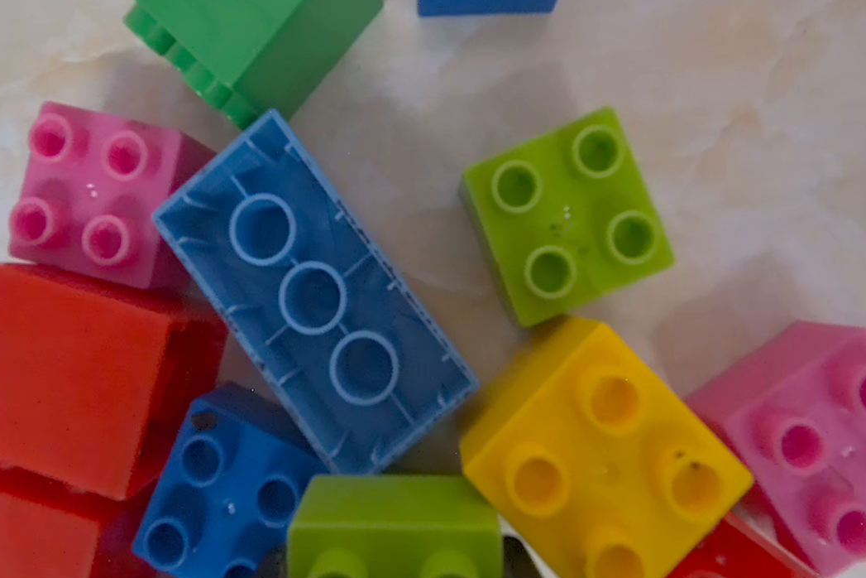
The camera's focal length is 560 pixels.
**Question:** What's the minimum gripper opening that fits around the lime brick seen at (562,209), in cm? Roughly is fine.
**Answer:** That'd be about 3 cm.

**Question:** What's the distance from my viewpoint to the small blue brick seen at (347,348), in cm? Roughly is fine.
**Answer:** Close to 11 cm.

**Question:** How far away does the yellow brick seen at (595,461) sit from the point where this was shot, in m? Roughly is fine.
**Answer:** Depth: 0.09 m.

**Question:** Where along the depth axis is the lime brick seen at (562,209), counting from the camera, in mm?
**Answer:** I'd say 107 mm.

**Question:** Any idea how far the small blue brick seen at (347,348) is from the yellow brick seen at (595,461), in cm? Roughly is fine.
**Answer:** It comes to 5 cm.

